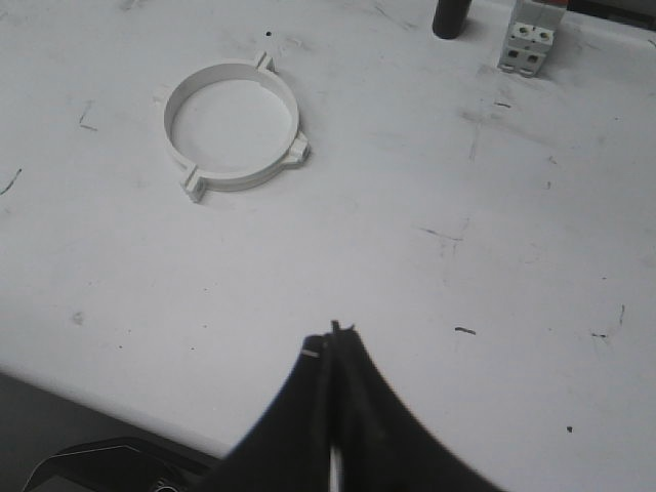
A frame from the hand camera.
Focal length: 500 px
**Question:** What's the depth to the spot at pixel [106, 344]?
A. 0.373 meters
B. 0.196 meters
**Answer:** A

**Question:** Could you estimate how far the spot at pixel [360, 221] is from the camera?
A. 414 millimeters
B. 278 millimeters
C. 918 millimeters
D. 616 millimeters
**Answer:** A

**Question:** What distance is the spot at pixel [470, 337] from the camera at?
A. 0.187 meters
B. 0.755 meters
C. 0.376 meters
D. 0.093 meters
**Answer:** C

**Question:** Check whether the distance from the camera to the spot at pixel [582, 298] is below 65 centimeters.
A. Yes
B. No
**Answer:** A

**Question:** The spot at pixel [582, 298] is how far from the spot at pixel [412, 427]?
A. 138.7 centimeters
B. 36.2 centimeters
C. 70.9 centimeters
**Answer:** B

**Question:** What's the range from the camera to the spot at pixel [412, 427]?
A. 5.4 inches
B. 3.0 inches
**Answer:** B

